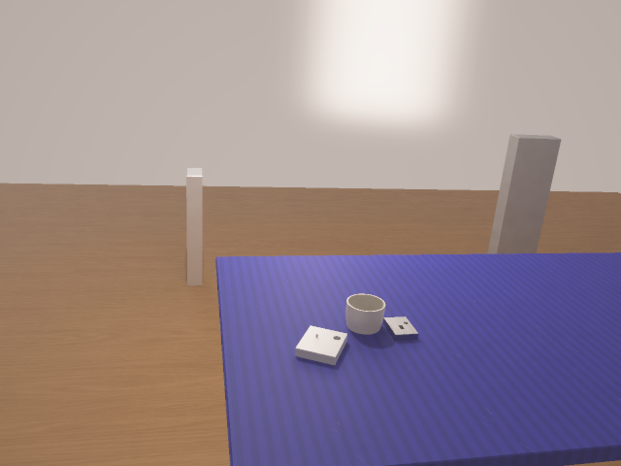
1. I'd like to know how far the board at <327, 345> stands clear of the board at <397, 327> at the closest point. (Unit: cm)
9.3
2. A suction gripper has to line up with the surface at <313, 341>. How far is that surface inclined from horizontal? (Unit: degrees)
1
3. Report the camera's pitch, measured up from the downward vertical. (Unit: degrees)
70
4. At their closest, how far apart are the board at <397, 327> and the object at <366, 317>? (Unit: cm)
0.7
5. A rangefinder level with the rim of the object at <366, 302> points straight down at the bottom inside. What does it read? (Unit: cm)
4.4
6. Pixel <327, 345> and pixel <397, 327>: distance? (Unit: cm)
16.3
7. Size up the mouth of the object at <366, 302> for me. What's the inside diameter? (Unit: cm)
7.0
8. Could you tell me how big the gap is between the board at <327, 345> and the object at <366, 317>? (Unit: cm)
3.6
